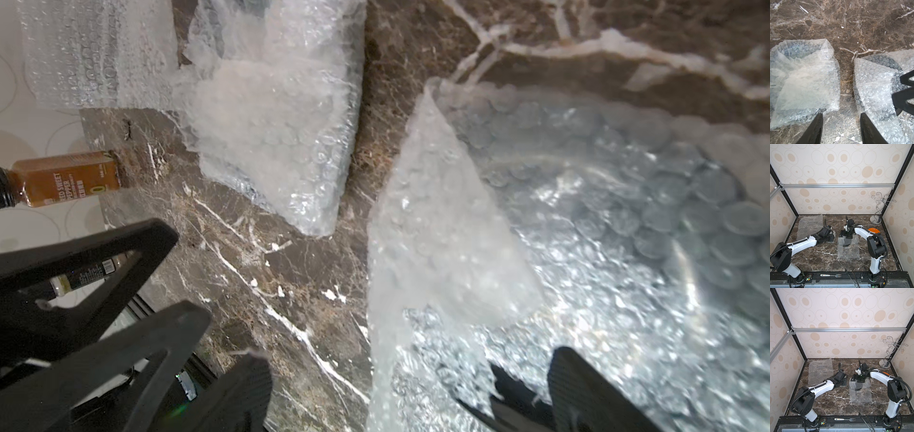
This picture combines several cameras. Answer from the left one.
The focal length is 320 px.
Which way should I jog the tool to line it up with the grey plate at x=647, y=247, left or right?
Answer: right
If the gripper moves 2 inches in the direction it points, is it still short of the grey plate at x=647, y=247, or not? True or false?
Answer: false
